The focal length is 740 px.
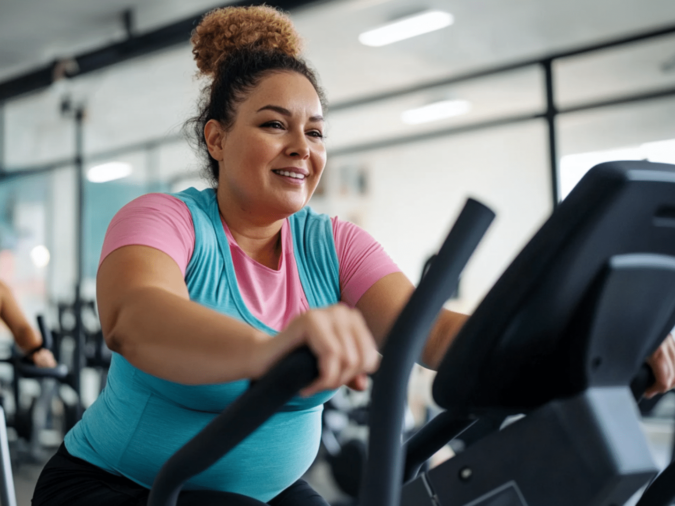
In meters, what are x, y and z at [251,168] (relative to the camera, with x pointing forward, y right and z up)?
(1.14, -0.13, 0.13)

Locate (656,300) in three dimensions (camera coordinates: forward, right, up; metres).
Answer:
(0.72, 0.31, -0.05)

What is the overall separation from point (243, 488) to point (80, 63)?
17.2 feet

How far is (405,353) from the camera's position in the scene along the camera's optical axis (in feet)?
2.03

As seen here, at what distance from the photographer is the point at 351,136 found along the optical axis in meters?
6.39

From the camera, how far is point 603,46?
4392 mm

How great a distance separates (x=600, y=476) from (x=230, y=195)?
71cm

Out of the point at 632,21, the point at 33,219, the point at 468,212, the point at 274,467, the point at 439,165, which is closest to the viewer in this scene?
the point at 468,212

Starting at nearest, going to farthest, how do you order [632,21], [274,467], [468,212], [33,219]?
[468,212] < [274,467] < [632,21] < [33,219]

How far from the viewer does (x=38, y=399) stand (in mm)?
5134

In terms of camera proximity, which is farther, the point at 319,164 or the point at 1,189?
the point at 1,189

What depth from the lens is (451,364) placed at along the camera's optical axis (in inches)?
27.6

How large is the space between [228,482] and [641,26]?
489 cm

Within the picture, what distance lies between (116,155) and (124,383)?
20.6 feet

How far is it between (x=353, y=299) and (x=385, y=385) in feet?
1.88

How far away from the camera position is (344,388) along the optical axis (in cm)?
442

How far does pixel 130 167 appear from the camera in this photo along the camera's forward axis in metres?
7.03

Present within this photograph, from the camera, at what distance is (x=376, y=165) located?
20.7ft

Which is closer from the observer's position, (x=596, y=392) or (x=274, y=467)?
(x=596, y=392)

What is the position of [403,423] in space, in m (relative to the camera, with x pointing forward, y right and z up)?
(0.65, 0.06, -0.15)

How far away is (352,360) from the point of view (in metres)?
0.57

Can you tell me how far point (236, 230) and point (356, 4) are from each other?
12.4ft

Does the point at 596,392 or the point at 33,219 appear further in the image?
the point at 33,219
